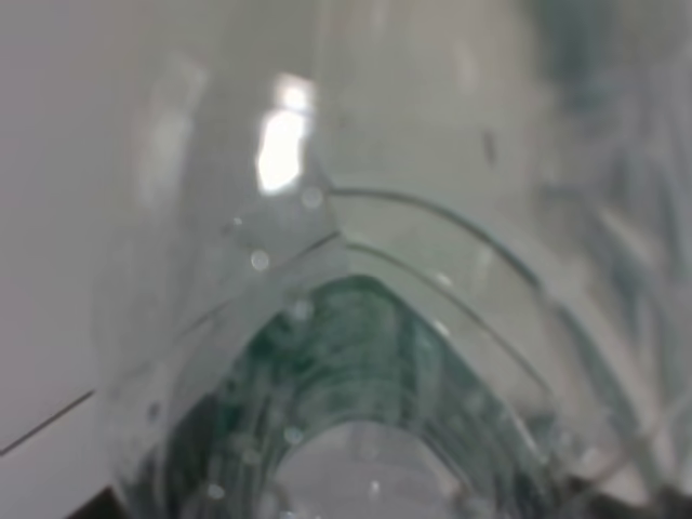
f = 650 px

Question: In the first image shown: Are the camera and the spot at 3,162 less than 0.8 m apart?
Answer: yes

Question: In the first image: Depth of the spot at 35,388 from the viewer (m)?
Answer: around 0.377 m

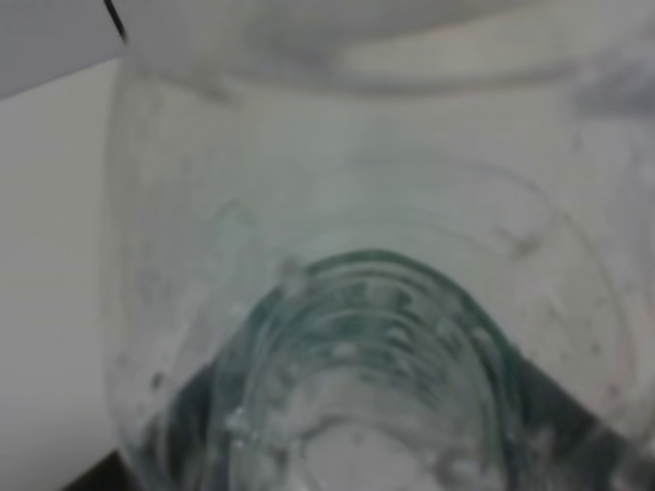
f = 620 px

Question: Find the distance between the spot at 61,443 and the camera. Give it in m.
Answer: around 0.218 m

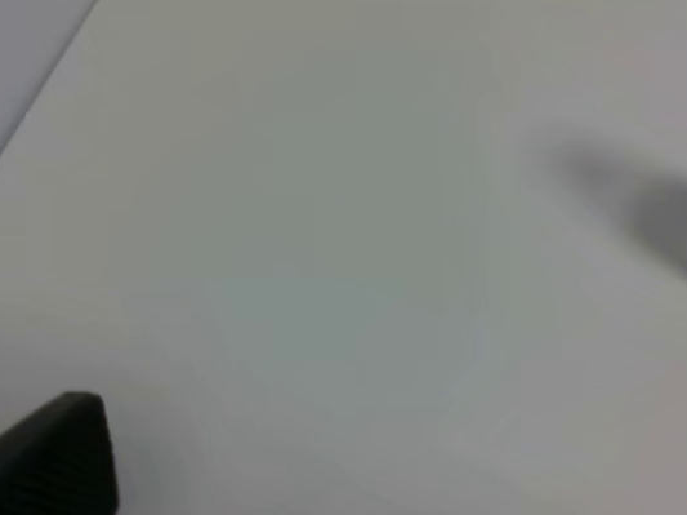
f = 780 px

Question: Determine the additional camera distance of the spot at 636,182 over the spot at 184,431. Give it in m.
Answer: around 0.065 m

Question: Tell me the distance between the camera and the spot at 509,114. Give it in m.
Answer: around 0.461 m

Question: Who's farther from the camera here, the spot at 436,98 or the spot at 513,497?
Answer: the spot at 436,98

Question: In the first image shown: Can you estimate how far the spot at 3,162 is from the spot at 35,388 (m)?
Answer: around 0.129 m

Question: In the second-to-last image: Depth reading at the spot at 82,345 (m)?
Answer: around 0.235 m

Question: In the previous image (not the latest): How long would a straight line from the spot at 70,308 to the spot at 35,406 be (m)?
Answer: around 0.038 m

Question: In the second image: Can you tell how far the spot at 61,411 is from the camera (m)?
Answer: around 0.223 m

